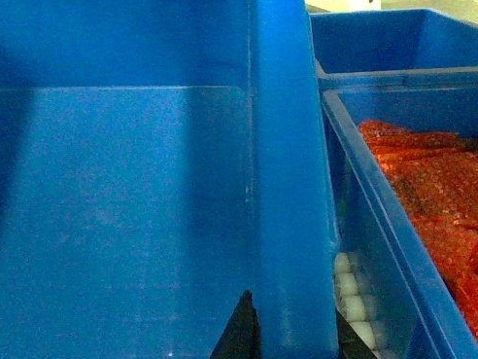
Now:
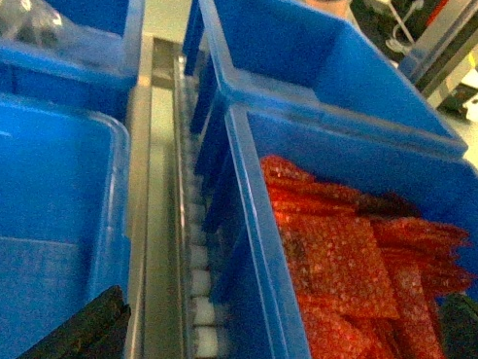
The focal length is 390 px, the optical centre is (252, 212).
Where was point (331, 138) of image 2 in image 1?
[418, 95]
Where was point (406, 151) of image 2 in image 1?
out of view
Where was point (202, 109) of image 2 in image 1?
hidden
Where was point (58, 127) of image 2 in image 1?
hidden
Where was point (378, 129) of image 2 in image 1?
[463, 76]
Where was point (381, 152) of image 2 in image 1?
[473, 95]
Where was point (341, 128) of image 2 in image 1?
[426, 85]
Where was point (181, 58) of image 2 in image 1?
hidden
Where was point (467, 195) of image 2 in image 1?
out of view
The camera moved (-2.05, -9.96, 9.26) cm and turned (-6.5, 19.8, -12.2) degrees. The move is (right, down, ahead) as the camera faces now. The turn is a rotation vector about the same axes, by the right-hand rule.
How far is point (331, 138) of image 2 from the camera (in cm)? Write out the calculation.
Same point in image 1: (418, 95)
Lens distortion: small
With the camera's turn undone = (418, 95) rotated by (6.5, -19.8, 12.2) degrees = (302, 80)
Disparity in y = 80 - 138 = -58 px
Pixels from centre = 80 - 212 = -132 px
Depth = (focal length * move down - pixels from centre * move ahead) / disparity = (390 * (-9.96) - (-132) * 9.26) / (-58) = (-3884.4 - (-1222.32)) / (-58) = -2662.08 / (-58) = 45.9 cm
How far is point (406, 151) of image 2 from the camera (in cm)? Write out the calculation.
Same point in image 1: out of view, so can't triangulate
Depth: about 50.1 cm
